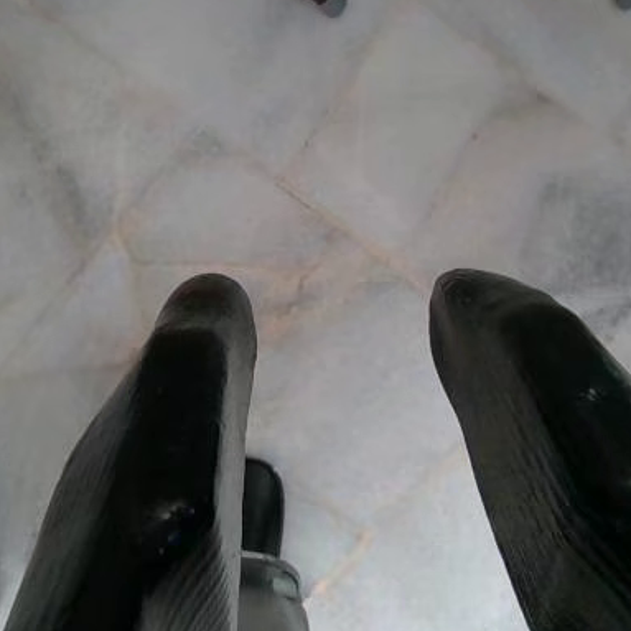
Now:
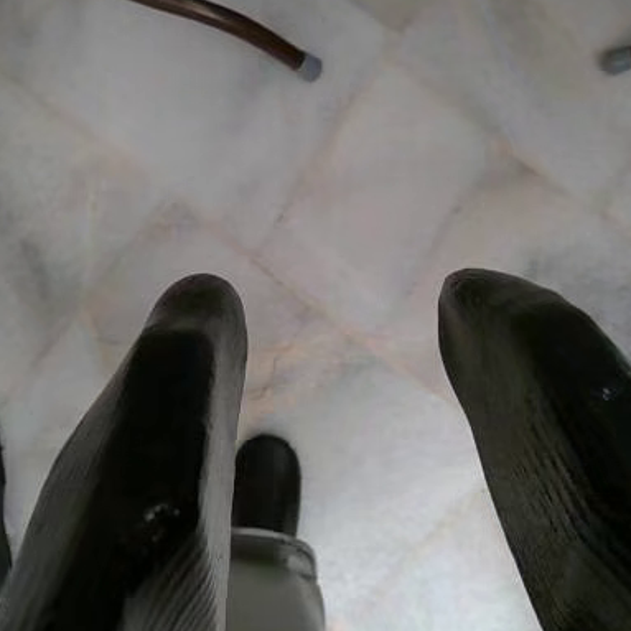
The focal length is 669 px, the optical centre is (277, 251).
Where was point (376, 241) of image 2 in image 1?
[399, 166]
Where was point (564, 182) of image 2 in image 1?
[580, 110]
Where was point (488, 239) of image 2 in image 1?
[507, 164]
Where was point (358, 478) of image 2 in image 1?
[384, 390]
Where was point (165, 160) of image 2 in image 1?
[195, 91]
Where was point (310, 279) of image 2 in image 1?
[336, 201]
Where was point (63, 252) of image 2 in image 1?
[97, 178]
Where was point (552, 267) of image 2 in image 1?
[570, 190]
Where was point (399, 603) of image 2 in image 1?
[425, 510]
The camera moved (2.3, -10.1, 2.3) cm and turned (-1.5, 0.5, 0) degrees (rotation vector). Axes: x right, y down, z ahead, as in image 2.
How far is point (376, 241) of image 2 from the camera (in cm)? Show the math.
Same point in image 1: (399, 166)
Lens distortion: small
Corrected for the turn = (399, 166) rotated by (1.5, -0.5, 0) degrees = (393, 148)
Shift in y = 148 - 241 = -93 px
Pixels from centre = 148 - 251 = -103 px
Depth = (focal length · move down - pixels from centre · move ahead) / shift = (669 · (-10.1) - (-103) · 2.3) / (-93) = (-6756.9 - (-236.9)) / (-93) = -6520 / (-93) = 70.1 cm
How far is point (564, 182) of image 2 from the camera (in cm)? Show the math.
Same point in image 1: (580, 110)
Lens distortion: small
Corrected for the turn = (580, 110) rotated by (1.5, -0.5, 0) degrees = (575, 92)
Shift in y = 92 - 182 = -90 px
Pixels from centre = 92 - 251 = -159 px
Depth = (focal length · move down - pixels from centre · move ahead) / shift = (669 · (-10.1) - (-159) · 2.3) / (-90) = (-6756.9 - (-365.7)) / (-90) = -6391.2 / (-90) = 71.0 cm
